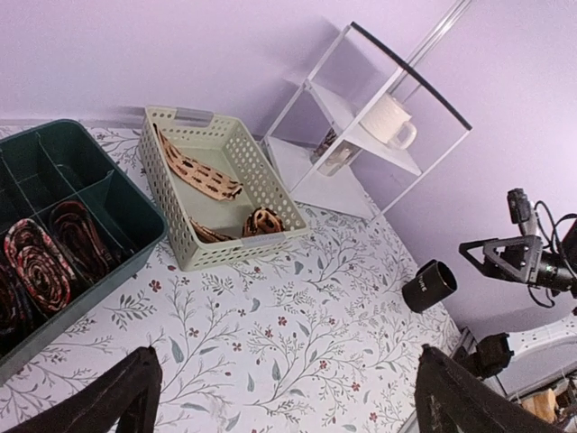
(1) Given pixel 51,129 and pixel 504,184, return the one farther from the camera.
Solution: Pixel 504,184
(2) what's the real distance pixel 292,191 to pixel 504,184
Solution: 58.2 cm
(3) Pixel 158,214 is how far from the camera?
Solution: 34.6 cm
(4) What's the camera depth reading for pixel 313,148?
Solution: 90.5 cm
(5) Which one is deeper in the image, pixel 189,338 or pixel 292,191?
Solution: Pixel 292,191
